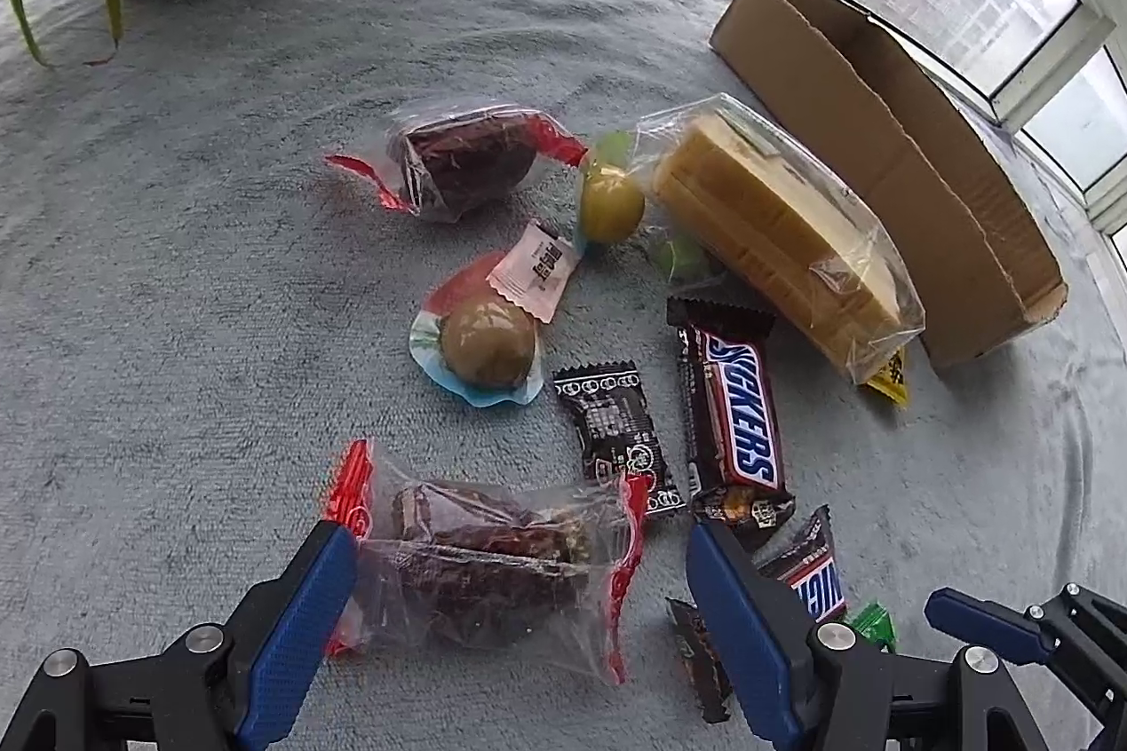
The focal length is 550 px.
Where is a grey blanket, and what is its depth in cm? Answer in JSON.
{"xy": [116, 324], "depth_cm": 13.1}
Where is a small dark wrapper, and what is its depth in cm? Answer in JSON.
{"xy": [605, 396], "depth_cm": 15.9}
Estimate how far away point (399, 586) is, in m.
0.113
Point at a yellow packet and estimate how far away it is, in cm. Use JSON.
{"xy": [896, 396], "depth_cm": 19.3}
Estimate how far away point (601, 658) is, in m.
0.126
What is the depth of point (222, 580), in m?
0.116
